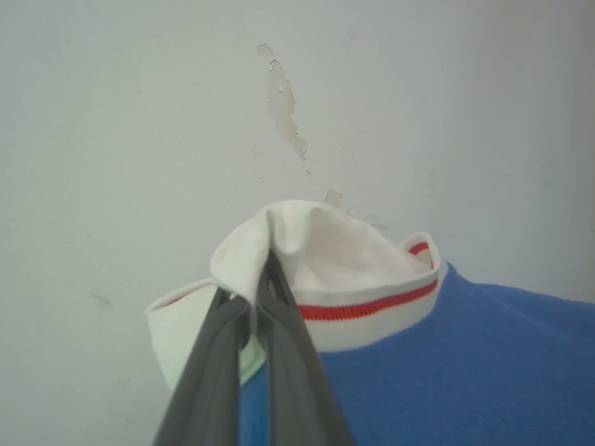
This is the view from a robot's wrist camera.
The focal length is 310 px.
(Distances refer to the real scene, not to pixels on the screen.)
**Estimate the distance that separates point 113,400 and point 428,47.**
~44.8cm

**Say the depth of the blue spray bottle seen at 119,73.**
Can't see any blue spray bottle

**Can you tell how far point 142,21 is from the camera?**
~24.8cm

